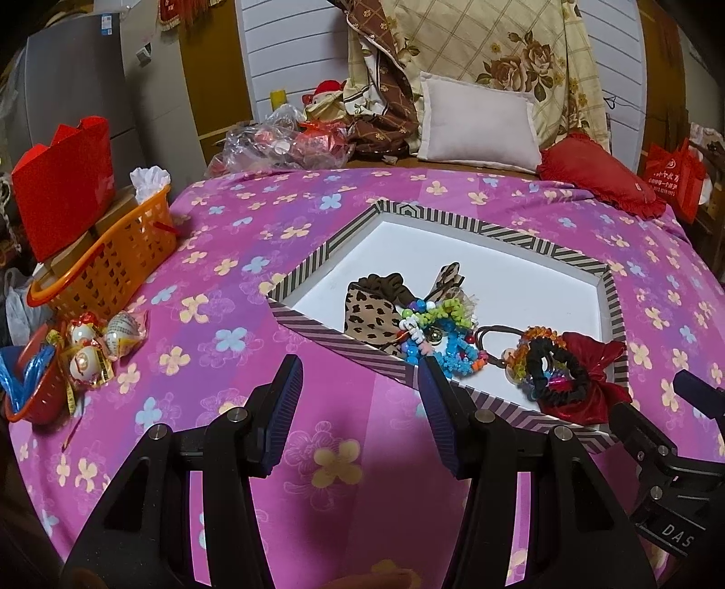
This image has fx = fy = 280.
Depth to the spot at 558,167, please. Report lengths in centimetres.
58.0

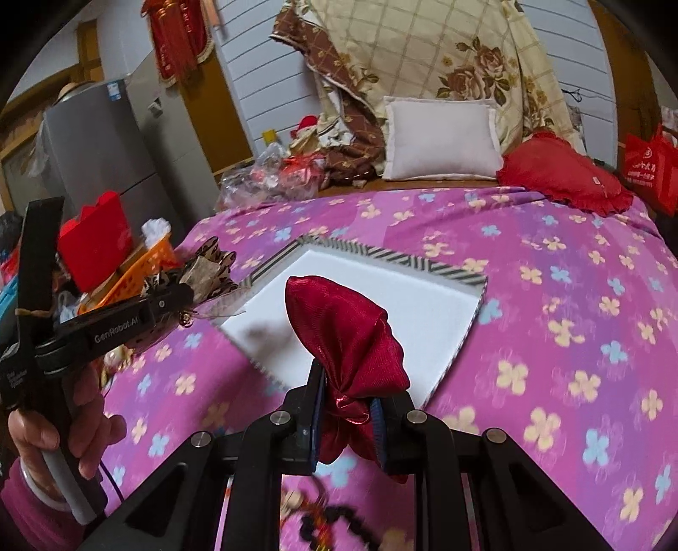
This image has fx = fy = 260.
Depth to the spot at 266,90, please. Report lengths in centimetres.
88.1

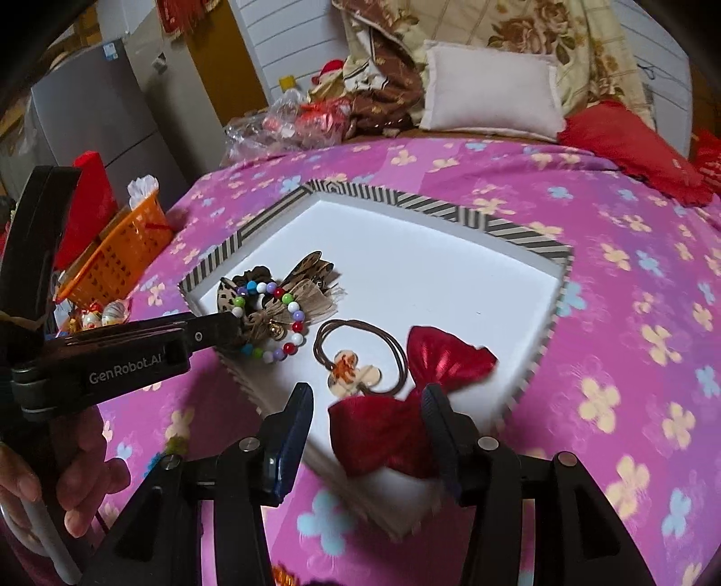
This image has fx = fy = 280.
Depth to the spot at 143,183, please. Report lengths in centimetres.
40.0

